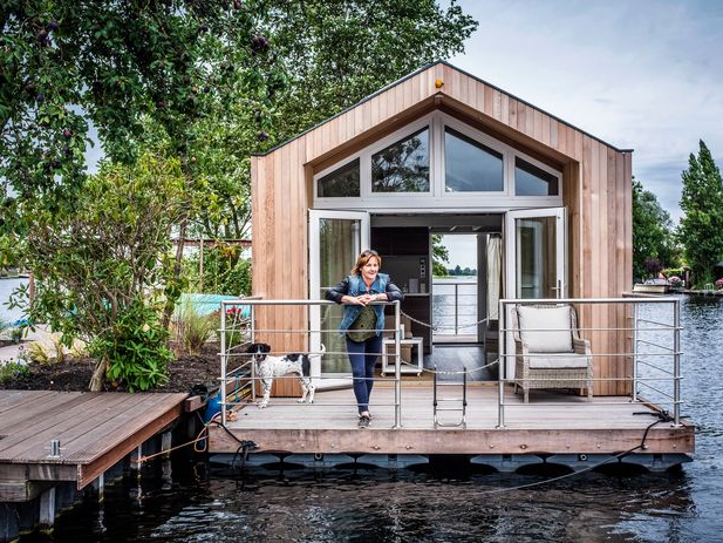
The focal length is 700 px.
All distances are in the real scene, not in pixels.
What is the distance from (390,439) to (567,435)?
1.55m

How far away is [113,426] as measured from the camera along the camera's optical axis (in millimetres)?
5646

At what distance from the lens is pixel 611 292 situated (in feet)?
24.8

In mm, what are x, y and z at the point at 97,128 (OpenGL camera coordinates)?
(-2016, 1093, -5357)

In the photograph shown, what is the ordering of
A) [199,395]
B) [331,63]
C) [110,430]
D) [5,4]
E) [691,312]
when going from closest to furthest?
[5,4] → [110,430] → [199,395] → [331,63] → [691,312]

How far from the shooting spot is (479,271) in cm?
1322

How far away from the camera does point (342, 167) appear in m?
8.35

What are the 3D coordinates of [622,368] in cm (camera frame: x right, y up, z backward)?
(283, -105, -758)

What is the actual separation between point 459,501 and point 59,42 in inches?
182

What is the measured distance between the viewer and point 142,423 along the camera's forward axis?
5.74 meters

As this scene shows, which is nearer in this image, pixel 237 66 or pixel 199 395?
pixel 237 66

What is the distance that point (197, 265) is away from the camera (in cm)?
1298

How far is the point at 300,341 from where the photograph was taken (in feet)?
25.2

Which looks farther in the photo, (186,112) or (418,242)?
(418,242)

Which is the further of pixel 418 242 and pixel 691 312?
pixel 691 312

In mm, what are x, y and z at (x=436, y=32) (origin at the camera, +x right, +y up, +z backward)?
(2370, 7553, -22103)

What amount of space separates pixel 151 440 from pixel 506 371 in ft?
13.5

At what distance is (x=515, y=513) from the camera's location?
5474 millimetres

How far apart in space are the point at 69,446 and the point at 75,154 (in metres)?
2.07

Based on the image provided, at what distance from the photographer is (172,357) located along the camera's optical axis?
755 cm

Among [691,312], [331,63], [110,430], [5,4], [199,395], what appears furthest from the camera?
[691,312]

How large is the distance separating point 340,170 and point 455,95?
64.9 inches

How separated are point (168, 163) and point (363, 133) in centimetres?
227
